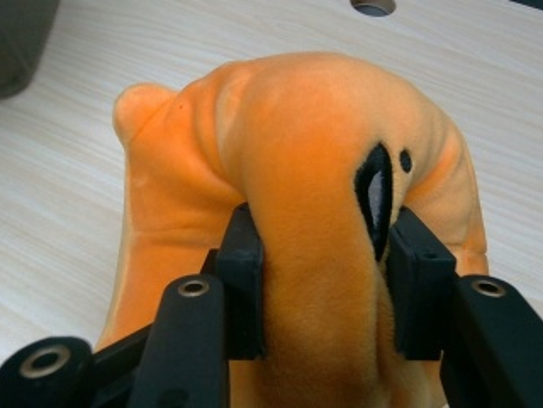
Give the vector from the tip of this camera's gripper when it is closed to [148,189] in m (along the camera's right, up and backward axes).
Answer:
(-0.052, 0.011, -0.006)

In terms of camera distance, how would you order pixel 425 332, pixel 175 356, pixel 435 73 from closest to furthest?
pixel 175 356, pixel 425 332, pixel 435 73

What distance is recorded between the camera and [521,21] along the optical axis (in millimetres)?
382

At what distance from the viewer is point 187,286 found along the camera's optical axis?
7.1 cm

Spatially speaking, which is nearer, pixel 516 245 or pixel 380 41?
pixel 516 245

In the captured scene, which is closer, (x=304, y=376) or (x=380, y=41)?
(x=304, y=376)

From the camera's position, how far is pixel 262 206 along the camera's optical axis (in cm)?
8.3

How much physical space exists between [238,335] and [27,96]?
32.3cm

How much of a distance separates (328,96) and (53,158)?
0.261 metres

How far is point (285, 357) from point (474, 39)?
40.0cm

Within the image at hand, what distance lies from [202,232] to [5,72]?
0.920 ft

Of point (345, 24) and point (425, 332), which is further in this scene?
point (345, 24)

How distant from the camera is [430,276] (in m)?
0.071

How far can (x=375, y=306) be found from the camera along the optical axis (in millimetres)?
79

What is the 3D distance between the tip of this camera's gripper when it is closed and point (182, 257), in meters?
0.042

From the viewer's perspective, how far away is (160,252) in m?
0.117

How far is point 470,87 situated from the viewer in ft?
1.075

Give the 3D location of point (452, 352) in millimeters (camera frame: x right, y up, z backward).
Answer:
(35, -28, -69)

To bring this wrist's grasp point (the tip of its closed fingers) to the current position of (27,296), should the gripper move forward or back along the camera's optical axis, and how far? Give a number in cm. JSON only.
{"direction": "forward", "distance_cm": 11.5}

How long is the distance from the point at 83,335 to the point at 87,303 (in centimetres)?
1.9

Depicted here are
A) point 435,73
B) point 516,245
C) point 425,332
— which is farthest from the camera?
point 435,73

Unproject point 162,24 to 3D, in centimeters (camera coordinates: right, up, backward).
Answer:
(-10.6, 17.4, -36.1)

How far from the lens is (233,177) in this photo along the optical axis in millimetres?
96

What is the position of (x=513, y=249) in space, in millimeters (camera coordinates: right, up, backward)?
(168, -31, -248)

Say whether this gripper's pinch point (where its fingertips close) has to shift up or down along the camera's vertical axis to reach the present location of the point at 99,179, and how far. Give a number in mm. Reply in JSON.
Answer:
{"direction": "up", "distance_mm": 24}

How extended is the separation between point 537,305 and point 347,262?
22.2cm

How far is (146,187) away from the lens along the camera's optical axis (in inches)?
4.66
